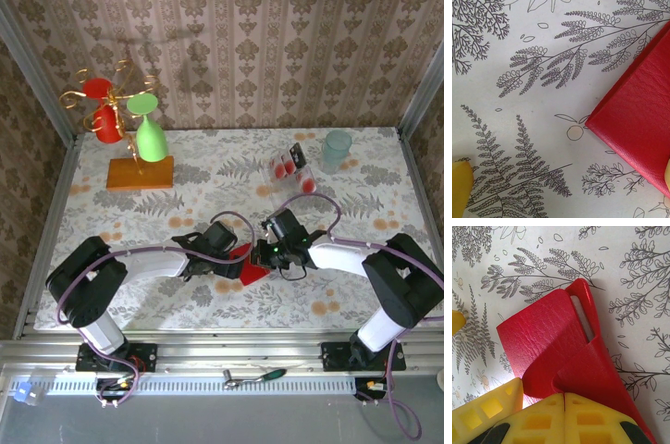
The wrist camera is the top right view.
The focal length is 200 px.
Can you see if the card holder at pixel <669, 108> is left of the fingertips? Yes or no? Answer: No.
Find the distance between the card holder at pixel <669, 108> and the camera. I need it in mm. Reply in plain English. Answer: The z-distance from the camera to the card holder at pixel <669, 108> is 90 millimeters.
